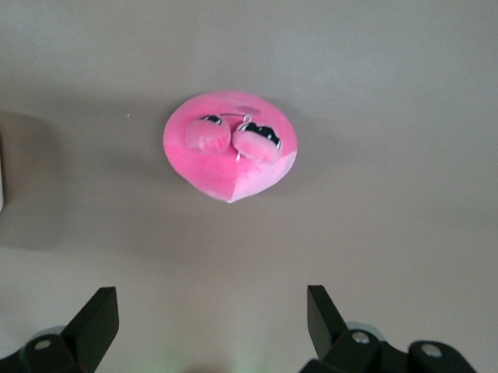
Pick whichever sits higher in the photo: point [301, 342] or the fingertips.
the fingertips
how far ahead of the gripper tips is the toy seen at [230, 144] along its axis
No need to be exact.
roughly 21cm
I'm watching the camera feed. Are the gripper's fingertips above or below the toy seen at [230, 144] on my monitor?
below
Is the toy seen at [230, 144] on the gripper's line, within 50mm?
nope
